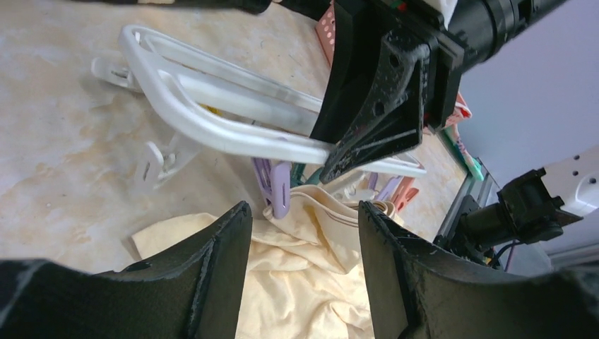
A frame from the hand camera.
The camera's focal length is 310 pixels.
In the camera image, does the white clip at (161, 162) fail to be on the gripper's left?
No.

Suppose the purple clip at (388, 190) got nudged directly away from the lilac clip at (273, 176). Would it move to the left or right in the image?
Right.

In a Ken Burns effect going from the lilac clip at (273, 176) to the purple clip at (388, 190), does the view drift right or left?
Right.

